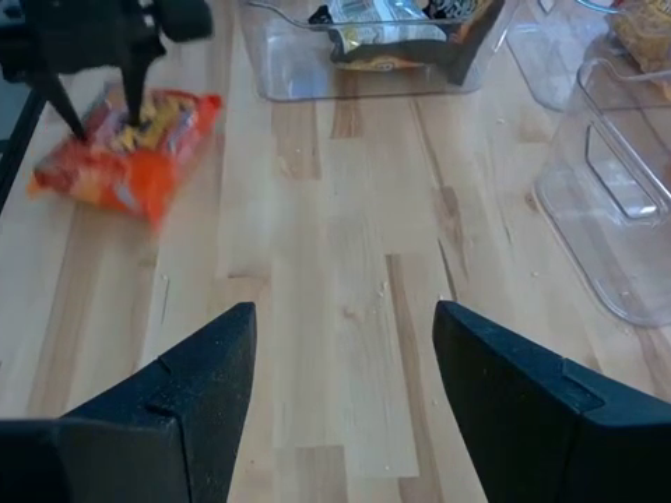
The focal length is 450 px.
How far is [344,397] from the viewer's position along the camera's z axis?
0.299 meters

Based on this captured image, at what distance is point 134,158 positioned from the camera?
1.183ft

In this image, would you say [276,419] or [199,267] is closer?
[276,419]

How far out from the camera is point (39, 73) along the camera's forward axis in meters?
0.305

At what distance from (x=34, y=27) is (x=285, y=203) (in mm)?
209

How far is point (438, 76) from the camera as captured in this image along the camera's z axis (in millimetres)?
448

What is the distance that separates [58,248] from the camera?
1.167ft

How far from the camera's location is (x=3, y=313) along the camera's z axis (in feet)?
1.061

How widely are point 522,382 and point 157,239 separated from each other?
33.9 centimetres

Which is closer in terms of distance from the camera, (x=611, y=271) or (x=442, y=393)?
(x=442, y=393)

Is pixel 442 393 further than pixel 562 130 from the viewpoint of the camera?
No

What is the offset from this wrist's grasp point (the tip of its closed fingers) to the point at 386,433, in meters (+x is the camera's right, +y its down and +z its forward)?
(0.026, 0.096, 0.178)

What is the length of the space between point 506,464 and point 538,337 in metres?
0.271

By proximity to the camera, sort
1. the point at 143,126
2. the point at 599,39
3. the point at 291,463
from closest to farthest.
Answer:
the point at 291,463 < the point at 143,126 < the point at 599,39

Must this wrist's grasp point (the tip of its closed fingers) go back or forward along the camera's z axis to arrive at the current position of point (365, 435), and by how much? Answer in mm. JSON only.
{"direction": "forward", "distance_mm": 177}

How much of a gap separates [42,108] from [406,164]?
1.212 ft

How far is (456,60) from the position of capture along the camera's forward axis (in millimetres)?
434

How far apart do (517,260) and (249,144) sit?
0.255 meters

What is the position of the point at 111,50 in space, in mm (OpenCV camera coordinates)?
(-142, -127, 280)

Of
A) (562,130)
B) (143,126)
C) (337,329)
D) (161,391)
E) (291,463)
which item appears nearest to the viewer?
(161,391)

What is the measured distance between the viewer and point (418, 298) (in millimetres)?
340

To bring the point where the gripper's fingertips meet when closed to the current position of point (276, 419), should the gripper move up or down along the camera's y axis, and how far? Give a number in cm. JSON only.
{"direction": "down", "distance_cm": 9.0}

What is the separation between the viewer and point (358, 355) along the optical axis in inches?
12.37

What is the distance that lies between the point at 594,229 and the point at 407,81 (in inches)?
8.57

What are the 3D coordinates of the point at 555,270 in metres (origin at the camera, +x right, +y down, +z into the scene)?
(0.168, 0.014, 0.354)

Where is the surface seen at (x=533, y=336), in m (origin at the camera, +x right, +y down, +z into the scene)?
(0.139, 0.059, 0.325)

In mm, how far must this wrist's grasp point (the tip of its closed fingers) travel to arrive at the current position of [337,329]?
218
